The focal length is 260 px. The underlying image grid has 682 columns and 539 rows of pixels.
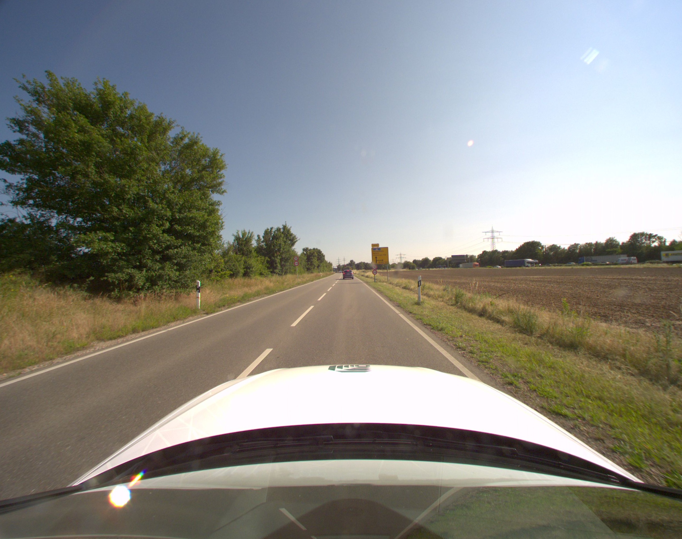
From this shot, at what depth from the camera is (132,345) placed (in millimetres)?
5339

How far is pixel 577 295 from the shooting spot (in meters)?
13.5

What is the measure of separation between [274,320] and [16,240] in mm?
10144

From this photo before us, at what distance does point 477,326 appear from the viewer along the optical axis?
6.59 m

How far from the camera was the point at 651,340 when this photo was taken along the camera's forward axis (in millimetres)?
4481

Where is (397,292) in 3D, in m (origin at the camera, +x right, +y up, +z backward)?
(3.43, -1.55, -16.75)

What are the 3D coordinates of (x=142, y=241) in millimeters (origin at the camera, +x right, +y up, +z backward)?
(-7988, 1006, -10010)

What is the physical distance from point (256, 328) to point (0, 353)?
457 cm

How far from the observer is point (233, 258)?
834 inches

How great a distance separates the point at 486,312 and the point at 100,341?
34.6ft

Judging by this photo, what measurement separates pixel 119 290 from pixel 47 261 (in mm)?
2366

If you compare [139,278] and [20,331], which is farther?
[139,278]

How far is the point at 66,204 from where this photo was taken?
10.2m

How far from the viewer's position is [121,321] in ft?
23.0

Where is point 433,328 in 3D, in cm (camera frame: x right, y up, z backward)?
(221, -152, -646)

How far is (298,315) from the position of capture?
8.67 meters

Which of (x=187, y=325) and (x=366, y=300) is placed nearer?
(x=187, y=325)

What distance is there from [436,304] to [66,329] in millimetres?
11332

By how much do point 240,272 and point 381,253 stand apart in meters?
16.4

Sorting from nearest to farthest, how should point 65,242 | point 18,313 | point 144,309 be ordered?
point 18,313 < point 144,309 < point 65,242

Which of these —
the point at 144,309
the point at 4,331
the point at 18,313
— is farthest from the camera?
the point at 144,309

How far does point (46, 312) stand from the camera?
19.8 ft
